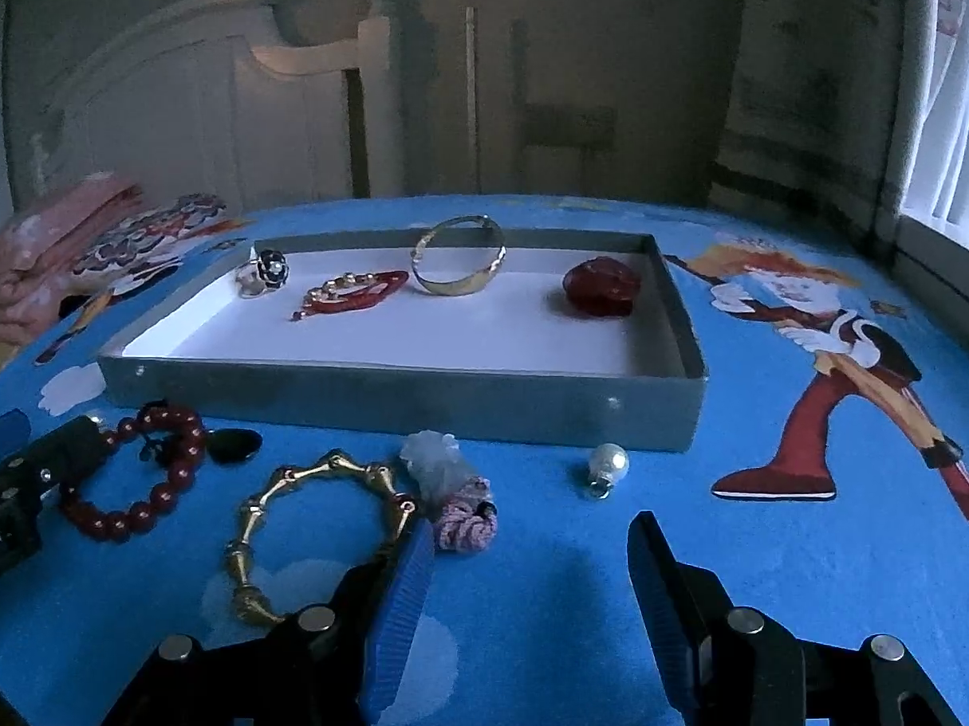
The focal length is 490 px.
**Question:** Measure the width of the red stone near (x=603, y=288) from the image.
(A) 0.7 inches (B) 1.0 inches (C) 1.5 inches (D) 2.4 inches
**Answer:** (C) 1.5 inches

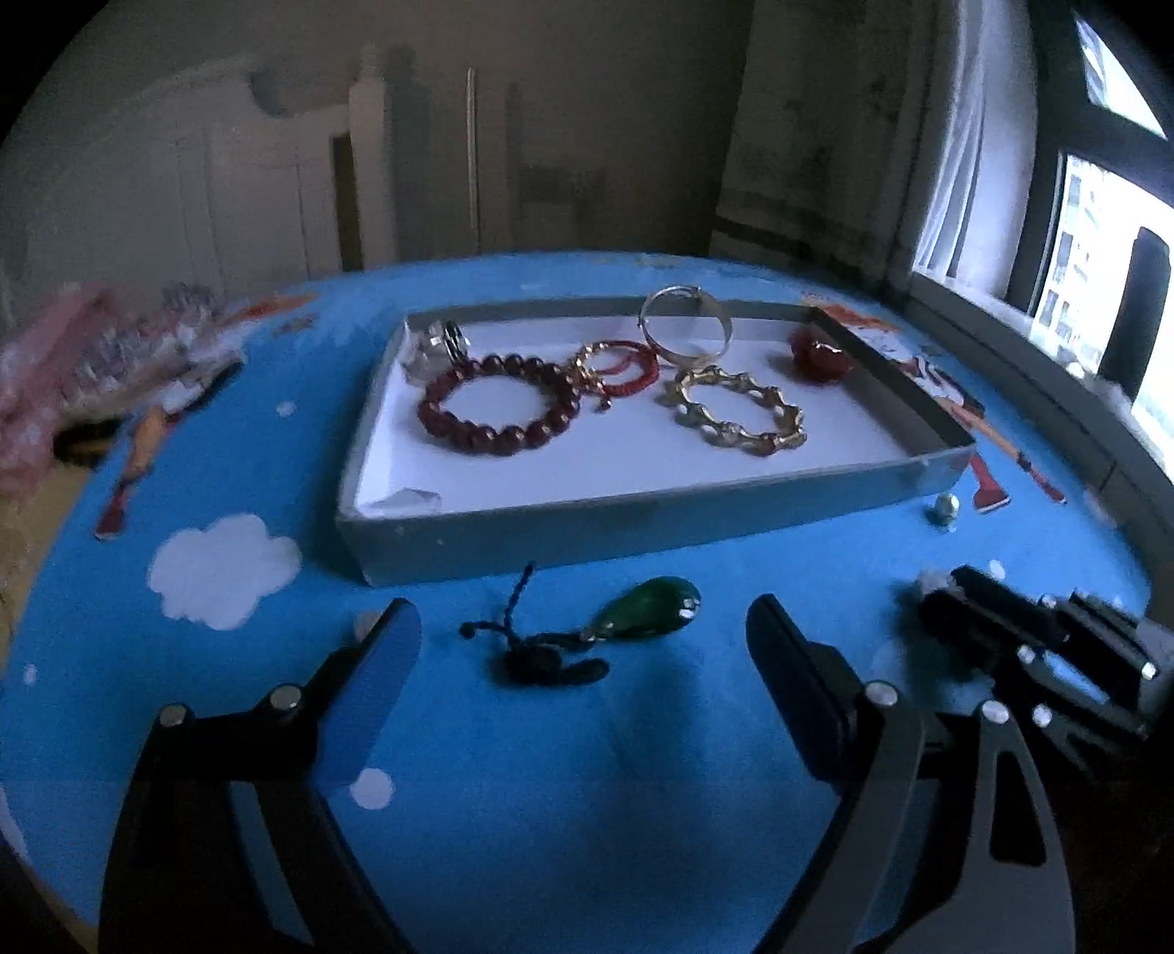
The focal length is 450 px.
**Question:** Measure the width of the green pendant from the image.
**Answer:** 0.7 inches

